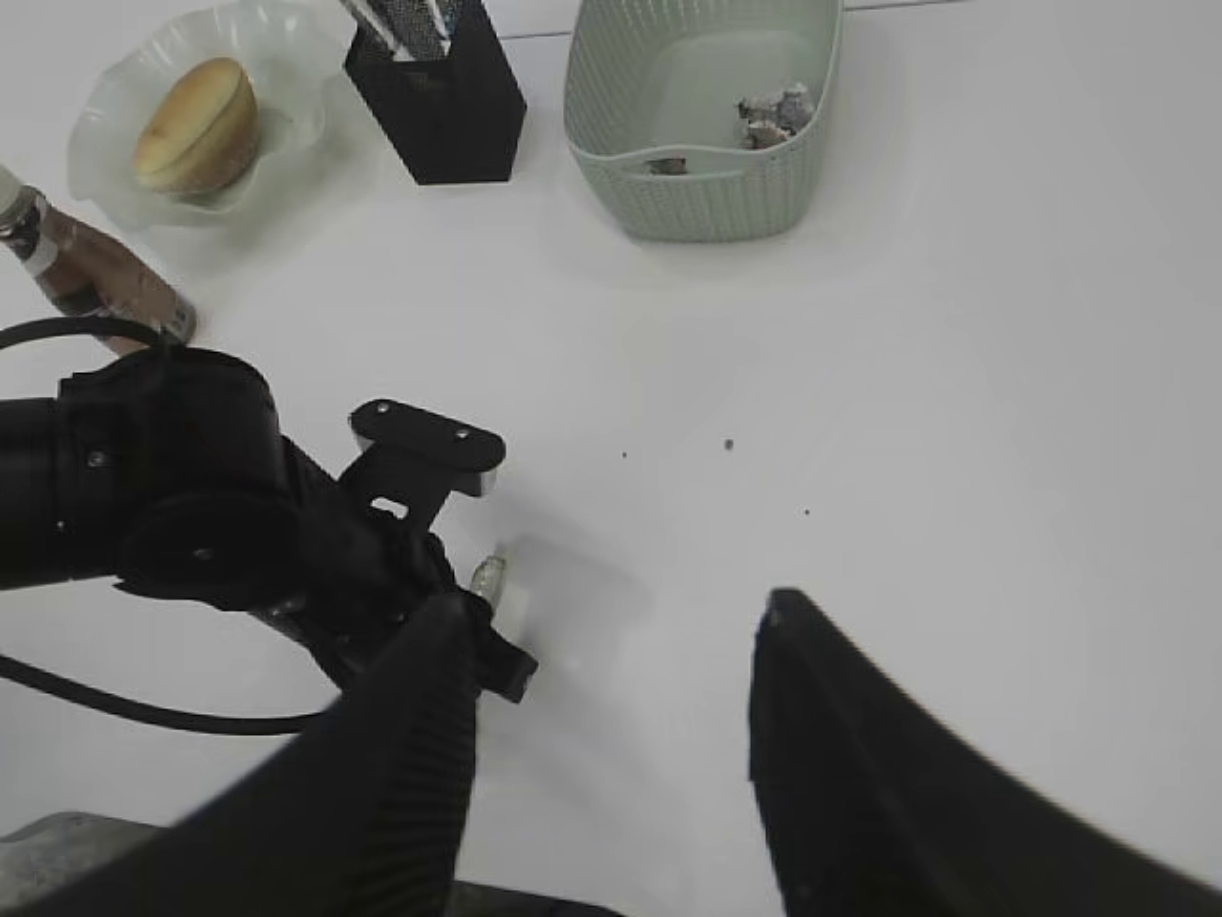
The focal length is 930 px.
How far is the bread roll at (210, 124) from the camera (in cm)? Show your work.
Physical size ≈ 10.8 cm
Opposite edges: (166, 192), (246, 72)
Apparent size = √((246 - 166)² + (192 - 72)²) = 144 px
Depth = focal length · physical size / apparent size = 930 · 10.8 / 144 = 69.8 cm
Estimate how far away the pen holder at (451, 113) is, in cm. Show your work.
Physical size ≈ 9.5 cm
Opposite edges: (382, 126), (510, 72)
Apparent size = √((510 - 382)² + (126 - 72)²) = 139 px
Depth = focal length · physical size / apparent size = 930 · 9.5 / 139 = 63.6 cm
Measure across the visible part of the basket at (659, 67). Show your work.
Physical size ≈ 15.3 cm
Opposite edges: (566, 120), (827, 120)
Apparent size = 827 - 566 = 261 px
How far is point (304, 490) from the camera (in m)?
0.33
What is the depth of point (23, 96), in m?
0.84
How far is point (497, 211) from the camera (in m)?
0.65
